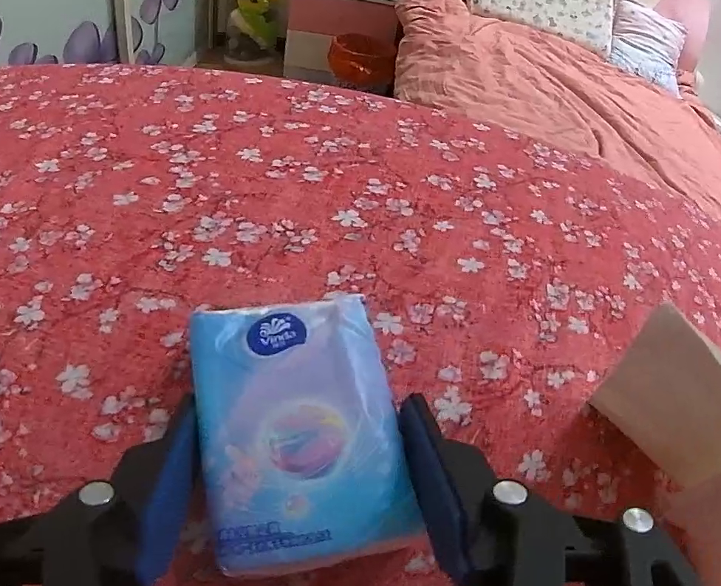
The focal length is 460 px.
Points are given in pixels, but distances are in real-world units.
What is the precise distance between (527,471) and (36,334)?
0.542ft

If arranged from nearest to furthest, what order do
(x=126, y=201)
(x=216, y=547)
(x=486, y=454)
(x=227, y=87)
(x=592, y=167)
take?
(x=216, y=547) < (x=486, y=454) < (x=126, y=201) < (x=227, y=87) < (x=592, y=167)

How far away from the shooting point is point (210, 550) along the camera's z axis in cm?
9.7

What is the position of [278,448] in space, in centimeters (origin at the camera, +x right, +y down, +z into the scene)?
(-1.8, 3.5, 9.8)

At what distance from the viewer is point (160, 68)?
0.818 feet

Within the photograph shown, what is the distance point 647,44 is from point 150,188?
2.135 meters

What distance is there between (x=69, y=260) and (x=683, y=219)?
364 millimetres

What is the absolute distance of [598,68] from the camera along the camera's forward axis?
1.355 meters

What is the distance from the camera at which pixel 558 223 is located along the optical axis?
0.215m

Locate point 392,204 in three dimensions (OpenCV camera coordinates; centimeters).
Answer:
(1.4, -3.8, 19.5)

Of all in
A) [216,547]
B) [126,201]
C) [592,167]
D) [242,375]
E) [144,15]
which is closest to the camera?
[216,547]

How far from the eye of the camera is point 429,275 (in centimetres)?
17.2

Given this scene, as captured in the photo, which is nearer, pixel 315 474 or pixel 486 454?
pixel 315 474

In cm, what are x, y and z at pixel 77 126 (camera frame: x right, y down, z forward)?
(-14.8, -9.0, 19.6)

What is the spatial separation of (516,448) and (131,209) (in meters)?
0.167

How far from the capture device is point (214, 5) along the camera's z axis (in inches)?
65.70

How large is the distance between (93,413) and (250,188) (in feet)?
0.368

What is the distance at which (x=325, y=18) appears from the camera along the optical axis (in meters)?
1.474

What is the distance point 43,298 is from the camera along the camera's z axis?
0.429 feet

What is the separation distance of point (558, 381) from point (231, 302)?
11.9 centimetres

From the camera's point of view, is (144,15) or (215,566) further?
(144,15)

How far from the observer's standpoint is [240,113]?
0.223 m

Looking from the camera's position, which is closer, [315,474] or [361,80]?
[315,474]
